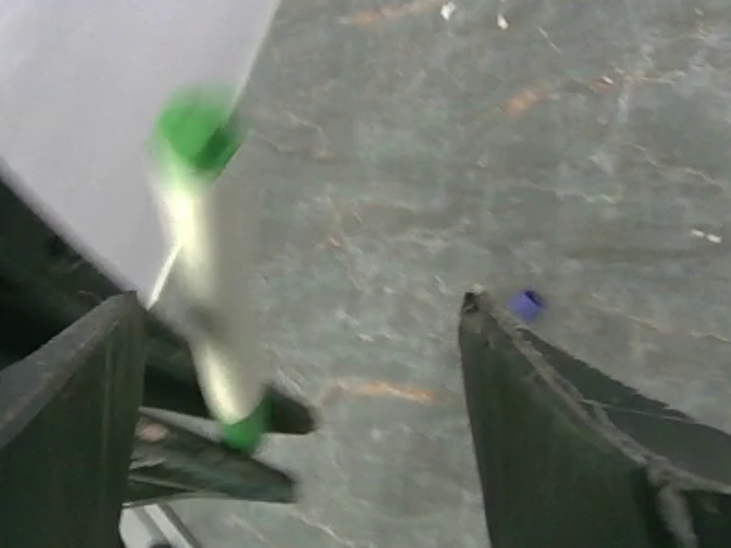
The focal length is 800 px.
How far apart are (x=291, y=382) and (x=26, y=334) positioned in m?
0.33

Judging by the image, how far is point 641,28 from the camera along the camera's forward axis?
15.72 inches

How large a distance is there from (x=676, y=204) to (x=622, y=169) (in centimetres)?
3.3

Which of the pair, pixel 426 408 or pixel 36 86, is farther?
pixel 36 86

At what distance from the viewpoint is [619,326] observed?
0.37m

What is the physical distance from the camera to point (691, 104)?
1.224ft

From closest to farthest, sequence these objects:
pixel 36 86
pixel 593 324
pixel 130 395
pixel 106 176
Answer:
1. pixel 130 395
2. pixel 593 324
3. pixel 36 86
4. pixel 106 176

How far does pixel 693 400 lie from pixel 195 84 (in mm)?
501

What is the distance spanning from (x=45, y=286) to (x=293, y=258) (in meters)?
0.36

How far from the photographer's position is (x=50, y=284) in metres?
0.18

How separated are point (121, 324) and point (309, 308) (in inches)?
15.35

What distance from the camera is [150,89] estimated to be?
2.184ft

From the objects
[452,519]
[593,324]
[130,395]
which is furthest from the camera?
[452,519]

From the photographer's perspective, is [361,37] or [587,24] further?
[361,37]

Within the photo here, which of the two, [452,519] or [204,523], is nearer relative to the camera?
[452,519]

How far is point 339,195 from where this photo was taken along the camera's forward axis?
523mm

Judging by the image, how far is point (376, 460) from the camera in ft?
1.47

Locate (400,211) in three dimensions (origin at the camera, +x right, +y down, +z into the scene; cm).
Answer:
(2.0, -3.8, 48.2)

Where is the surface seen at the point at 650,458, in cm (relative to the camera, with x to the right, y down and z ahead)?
(2.6, 1.7, 7.8)

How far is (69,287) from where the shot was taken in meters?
0.19

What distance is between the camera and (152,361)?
0.632 feet

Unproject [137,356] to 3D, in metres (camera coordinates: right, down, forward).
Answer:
(-0.041, 0.015, 0.142)

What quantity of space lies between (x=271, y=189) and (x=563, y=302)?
0.837ft
